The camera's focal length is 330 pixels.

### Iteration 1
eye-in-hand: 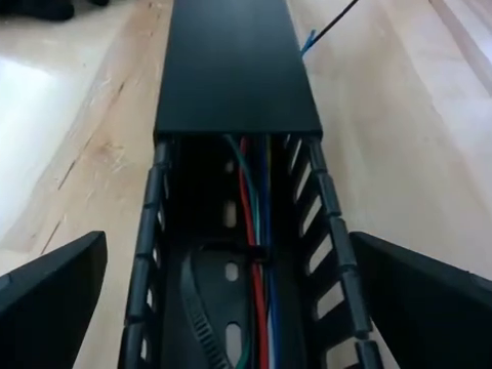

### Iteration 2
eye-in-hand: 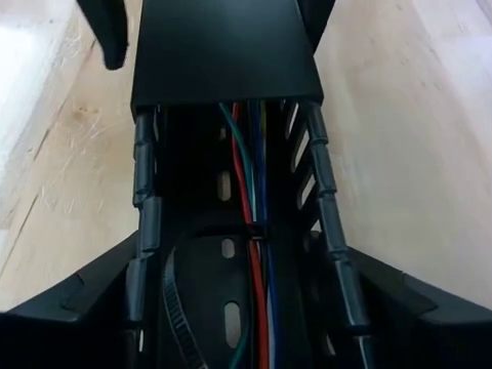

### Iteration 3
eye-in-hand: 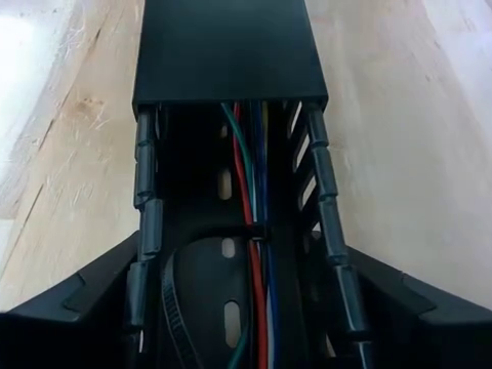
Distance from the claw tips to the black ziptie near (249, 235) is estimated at 8 mm.
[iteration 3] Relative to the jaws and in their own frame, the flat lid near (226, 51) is 2 mm left, 59 mm up and 5 mm forward.
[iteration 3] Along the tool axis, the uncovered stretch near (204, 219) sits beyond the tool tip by 9 mm.
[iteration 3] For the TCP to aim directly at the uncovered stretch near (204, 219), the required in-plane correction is 8 mm left and 6 mm up.
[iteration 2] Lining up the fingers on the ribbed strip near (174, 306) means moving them 18 mm left and 13 mm down.
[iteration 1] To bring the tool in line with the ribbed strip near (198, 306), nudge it left.
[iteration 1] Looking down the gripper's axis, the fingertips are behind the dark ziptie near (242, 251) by 11 mm.
